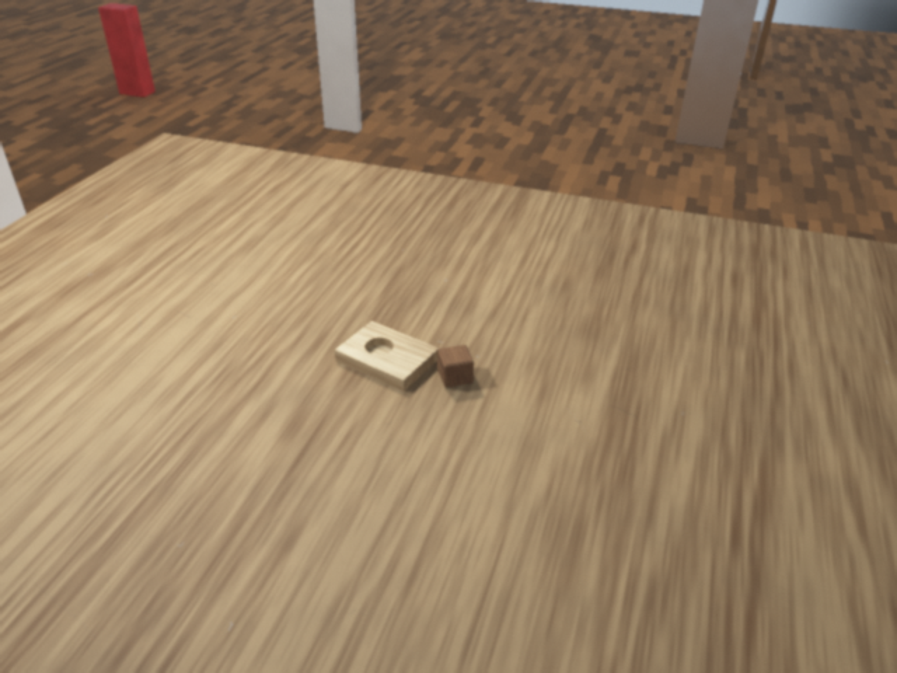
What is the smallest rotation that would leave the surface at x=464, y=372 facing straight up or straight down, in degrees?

90

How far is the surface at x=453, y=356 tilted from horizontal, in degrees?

2

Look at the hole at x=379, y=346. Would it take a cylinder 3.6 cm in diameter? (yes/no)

No

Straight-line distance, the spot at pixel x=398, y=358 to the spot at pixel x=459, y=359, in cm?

5.2

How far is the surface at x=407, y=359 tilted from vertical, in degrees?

90

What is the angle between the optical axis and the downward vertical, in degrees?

53

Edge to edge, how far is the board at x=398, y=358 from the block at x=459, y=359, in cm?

0.8

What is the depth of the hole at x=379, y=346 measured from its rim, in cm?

0.8

